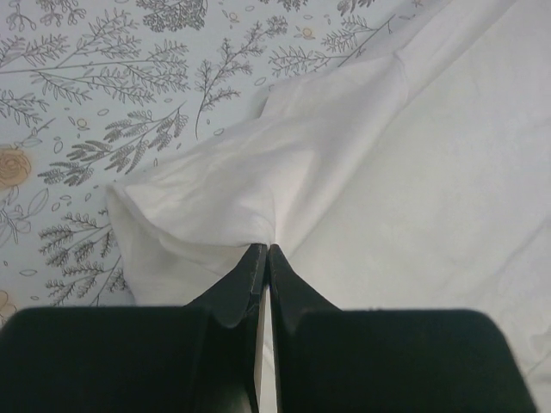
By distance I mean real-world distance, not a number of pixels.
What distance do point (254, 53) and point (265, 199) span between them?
0.140m

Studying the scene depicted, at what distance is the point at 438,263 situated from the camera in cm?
30.2

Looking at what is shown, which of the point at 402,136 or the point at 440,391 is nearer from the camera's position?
the point at 440,391

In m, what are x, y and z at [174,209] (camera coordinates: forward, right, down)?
(0.218, -0.061, 0.000)

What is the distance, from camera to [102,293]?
0.234 metres

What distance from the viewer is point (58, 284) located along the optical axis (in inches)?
8.99

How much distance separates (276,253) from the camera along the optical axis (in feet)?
0.419

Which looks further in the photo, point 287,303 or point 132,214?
point 132,214

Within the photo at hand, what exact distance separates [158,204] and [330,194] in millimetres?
113

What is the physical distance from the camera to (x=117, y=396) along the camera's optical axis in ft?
0.094

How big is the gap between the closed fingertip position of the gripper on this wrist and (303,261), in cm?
12.8

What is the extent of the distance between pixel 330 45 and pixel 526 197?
24.6 cm

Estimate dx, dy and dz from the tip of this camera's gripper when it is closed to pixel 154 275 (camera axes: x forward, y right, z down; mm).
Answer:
(85, -78, 28)

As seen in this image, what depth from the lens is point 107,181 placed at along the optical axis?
0.791 feet

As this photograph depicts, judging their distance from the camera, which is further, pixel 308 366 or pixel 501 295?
pixel 501 295

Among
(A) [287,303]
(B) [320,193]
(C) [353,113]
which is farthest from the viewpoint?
(C) [353,113]

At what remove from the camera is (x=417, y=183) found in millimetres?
303

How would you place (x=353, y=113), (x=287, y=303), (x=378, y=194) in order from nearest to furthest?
(x=287, y=303)
(x=353, y=113)
(x=378, y=194)

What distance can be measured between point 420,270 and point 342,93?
0.168 metres

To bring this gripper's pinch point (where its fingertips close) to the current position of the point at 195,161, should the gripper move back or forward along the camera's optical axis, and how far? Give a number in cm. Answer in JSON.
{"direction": "forward", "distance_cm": 9.1}

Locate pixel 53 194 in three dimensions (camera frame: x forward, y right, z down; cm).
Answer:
(23.2, -14.9, -1.1)

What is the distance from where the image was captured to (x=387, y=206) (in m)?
0.294

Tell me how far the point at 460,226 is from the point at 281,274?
270 mm

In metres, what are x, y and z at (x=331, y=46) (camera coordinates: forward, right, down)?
(0.294, 0.055, -0.144)

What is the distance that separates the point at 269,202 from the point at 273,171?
24mm

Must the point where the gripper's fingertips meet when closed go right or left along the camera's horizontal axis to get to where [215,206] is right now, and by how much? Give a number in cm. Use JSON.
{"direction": "left", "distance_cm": 3.2}

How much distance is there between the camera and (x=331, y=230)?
27.9 centimetres
